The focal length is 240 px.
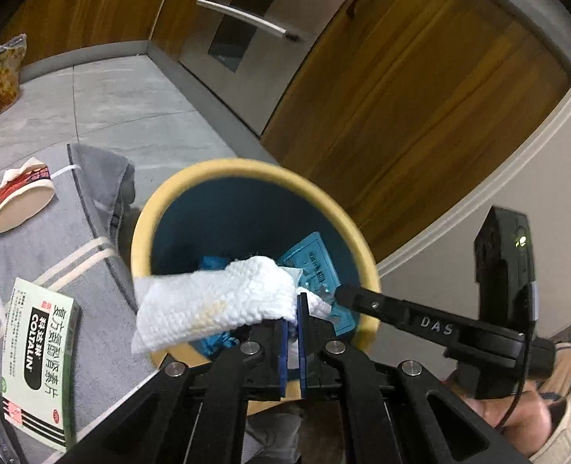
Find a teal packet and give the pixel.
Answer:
[314,257]

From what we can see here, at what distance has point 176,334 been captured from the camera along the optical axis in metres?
0.115

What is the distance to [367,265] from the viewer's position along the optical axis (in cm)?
27.5

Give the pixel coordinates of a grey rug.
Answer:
(84, 229)

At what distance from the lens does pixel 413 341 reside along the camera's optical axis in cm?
39.7

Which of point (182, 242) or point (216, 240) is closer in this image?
point (182, 242)

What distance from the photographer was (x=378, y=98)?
38.0cm

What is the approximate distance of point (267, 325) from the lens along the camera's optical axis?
0.323ft

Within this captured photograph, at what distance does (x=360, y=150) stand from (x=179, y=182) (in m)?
0.361

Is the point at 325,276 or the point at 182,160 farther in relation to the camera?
the point at 182,160

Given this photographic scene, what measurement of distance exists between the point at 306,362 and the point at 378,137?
44.2cm

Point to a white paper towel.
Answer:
(208, 305)

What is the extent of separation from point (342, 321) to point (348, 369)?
130 mm

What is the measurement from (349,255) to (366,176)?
0.235m

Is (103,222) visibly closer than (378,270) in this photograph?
Yes

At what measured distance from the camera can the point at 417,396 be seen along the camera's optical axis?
49mm

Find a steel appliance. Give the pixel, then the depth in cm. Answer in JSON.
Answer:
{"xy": [240, 56], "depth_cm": 54.0}

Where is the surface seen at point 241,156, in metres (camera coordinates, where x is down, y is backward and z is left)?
(-0.228, -0.690, 0.132)

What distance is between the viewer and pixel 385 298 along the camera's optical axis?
15.5 cm

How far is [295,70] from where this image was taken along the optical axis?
0.463 m

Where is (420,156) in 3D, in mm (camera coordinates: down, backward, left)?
(-140, -374, -244)
